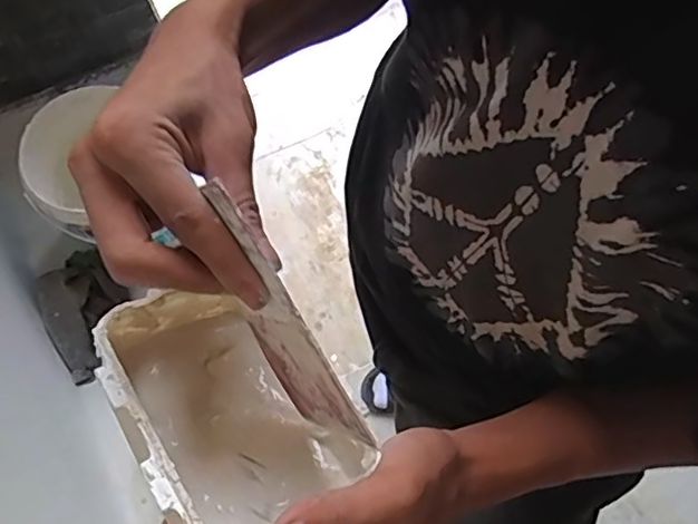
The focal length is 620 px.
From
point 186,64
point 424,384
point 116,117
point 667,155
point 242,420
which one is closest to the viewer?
point 667,155

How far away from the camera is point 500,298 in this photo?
328mm

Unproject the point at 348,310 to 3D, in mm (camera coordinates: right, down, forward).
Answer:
(-1, 114, 1472)

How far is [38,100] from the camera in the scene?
0.985m

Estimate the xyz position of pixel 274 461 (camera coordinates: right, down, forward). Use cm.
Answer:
(-3.8, 10.3, 32.3)

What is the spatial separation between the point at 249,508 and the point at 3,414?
27.33 inches

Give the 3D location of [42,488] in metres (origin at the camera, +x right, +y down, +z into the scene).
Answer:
(-0.414, 0.307, 0.845)

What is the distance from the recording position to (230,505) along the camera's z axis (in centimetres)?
29.7

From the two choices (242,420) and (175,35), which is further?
(242,420)

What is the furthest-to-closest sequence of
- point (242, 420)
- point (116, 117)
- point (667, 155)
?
1. point (242, 420)
2. point (116, 117)
3. point (667, 155)

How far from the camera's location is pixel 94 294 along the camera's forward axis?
0.851 meters

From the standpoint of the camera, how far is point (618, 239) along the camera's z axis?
0.237 m

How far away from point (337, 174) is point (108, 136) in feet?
4.496

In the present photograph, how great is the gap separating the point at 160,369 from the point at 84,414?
0.651m

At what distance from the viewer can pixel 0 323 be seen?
0.879m

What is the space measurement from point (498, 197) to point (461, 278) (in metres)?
0.064

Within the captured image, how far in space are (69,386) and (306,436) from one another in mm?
697

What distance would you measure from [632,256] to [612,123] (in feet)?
0.179

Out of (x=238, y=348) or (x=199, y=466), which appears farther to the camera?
(x=238, y=348)

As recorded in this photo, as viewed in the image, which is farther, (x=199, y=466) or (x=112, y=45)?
(x=112, y=45)

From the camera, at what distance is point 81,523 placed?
0.840m

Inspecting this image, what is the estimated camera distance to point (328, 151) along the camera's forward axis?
1610 millimetres

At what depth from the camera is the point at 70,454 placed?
0.871 m
